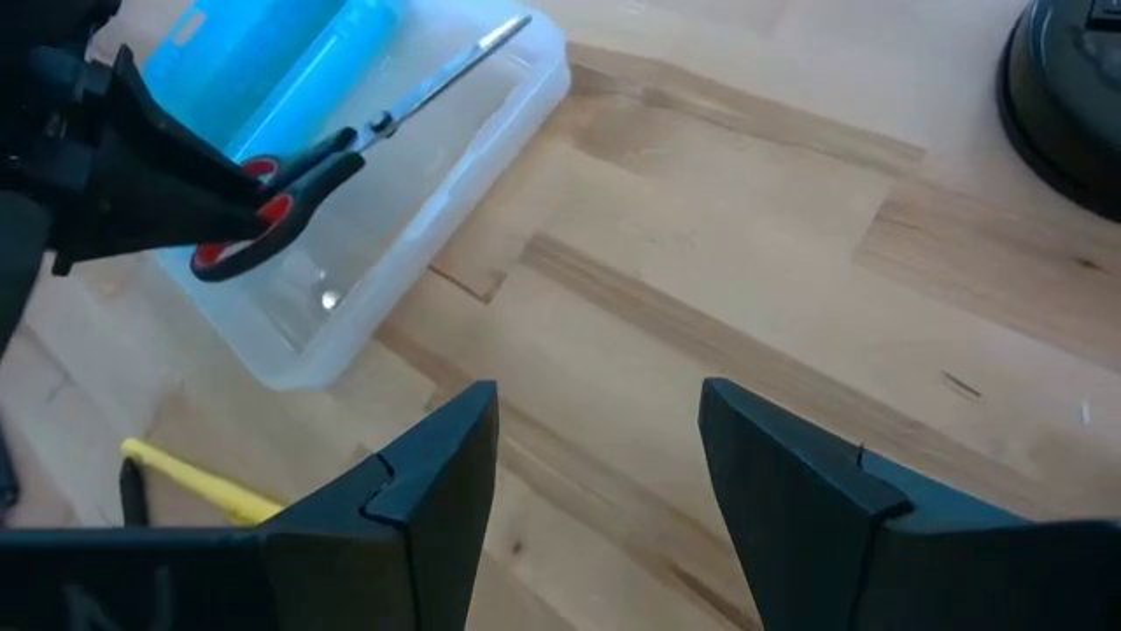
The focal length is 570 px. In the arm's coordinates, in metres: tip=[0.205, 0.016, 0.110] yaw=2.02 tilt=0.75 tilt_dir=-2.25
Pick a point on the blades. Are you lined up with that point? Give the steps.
Blades: pixel (459, 63)
Going straight down, the gripper lands at: (709, 454)
Offset right in the picture ≈ -0.112 m
Offset up in the picture ≈ 0.204 m
Picture right, in the arm's axes = (cos(yaw), sin(yaw)) = (cos(2.02), sin(2.02)) = (-0.434, 0.901)
Picture up, in the arm's axes = (-sin(yaw), cos(yaw)) = (-0.901, -0.434)
Move = offset right × picture right + offset up × picture up = -0.112 × (-0.434, 0.901) + 0.204 × (-0.901, -0.434) = (-0.135, -0.189) m
New position = tip + move = (0.205, 0.016) + (-0.135, -0.189) = (0.070, -0.173) m
Distance to move = √((-0.135)² + (-0.189)²) = 0.232 m
Lined up (within 0.02 m)? 0.232 ≥ 0.02, so no
